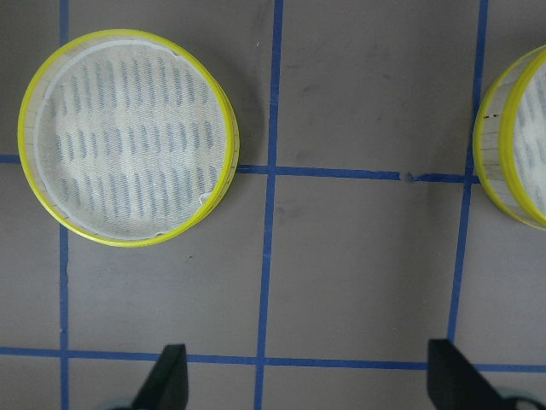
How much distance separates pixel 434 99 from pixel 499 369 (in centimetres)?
35.3

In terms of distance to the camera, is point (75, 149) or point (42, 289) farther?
point (42, 289)

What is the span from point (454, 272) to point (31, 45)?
564mm

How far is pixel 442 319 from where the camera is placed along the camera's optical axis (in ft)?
1.62

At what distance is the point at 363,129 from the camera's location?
0.46 metres

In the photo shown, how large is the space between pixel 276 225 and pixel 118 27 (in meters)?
0.29

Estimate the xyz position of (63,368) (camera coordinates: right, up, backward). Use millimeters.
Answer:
(-269, -208, -491)

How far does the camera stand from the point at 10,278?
1.556ft

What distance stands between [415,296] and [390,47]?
30.1 centimetres

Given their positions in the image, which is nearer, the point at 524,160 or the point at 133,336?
the point at 524,160

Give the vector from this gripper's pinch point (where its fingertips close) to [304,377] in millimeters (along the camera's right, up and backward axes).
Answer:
(23, -162, -340)

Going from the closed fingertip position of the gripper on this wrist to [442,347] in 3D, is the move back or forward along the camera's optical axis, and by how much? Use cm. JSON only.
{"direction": "back", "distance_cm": 2.4}

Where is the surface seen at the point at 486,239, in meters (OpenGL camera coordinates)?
(0.257, -0.046, -0.485)

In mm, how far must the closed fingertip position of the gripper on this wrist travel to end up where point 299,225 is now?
318

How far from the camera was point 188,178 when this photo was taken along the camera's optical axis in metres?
0.44

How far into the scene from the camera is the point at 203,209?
40.9cm

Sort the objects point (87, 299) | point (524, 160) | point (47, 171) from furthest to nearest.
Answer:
point (87, 299), point (524, 160), point (47, 171)

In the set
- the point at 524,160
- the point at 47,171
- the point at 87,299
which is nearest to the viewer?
the point at 47,171

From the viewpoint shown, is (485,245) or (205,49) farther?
(485,245)

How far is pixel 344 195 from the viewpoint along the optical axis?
473 millimetres

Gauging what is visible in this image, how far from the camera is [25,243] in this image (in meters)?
0.47

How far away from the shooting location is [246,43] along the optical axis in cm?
44.9

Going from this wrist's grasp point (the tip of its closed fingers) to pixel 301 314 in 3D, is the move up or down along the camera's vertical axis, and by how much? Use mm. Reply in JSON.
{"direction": "down", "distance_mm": 79}

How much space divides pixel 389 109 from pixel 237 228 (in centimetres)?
22.8

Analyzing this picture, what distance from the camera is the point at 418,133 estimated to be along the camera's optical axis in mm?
467

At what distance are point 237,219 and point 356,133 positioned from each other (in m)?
0.17

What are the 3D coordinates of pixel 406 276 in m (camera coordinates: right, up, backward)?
(0.158, -0.091, -0.487)
